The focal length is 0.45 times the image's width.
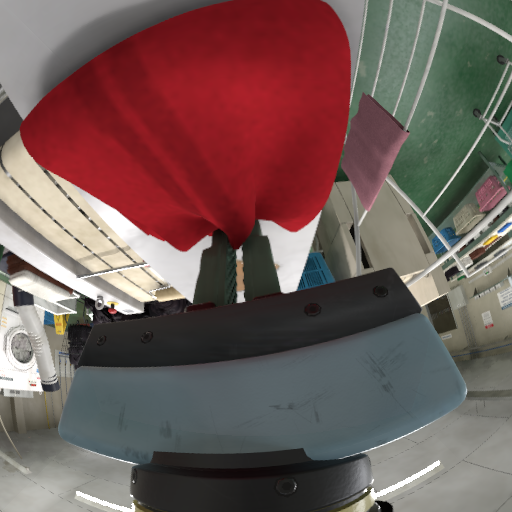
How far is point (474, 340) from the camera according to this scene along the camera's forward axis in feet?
12.37

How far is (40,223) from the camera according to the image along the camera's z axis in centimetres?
40.6

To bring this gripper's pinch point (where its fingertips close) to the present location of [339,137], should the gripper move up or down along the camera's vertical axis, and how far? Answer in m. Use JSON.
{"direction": "up", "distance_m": 0.030}

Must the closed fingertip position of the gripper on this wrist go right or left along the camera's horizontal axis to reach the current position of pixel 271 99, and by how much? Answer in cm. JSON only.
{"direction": "right", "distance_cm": 1.7}

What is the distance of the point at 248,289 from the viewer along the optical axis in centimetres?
9.1

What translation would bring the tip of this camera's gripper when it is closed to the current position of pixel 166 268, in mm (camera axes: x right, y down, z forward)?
(-70, 28, 47)

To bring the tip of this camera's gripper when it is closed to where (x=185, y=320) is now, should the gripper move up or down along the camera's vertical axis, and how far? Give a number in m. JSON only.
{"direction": "down", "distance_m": 0.036}

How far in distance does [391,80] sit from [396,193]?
3.269 feet

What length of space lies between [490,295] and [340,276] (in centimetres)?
512.6

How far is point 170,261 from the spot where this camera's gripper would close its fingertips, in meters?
0.07

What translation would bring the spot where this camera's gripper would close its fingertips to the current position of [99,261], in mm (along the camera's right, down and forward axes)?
(-499, 34, 476)

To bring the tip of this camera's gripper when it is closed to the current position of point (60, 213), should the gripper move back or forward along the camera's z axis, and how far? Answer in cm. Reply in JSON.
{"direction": "forward", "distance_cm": 25.4}

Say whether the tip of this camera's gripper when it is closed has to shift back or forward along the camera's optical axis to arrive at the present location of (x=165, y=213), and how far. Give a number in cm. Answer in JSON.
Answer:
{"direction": "back", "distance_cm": 5.1}

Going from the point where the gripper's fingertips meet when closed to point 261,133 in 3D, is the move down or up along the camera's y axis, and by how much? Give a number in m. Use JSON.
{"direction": "up", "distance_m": 0.028}

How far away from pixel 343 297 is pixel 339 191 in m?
1.90

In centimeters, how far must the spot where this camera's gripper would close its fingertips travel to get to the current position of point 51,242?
69.3

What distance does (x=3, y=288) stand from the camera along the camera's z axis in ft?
7.09

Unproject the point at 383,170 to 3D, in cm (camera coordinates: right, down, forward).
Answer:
(26.1, -17.5, 39.7)

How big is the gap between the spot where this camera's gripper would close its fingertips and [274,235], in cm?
3.9

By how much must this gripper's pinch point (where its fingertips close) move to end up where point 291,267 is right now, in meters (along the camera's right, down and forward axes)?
(0.050, 0.029, 0.094)
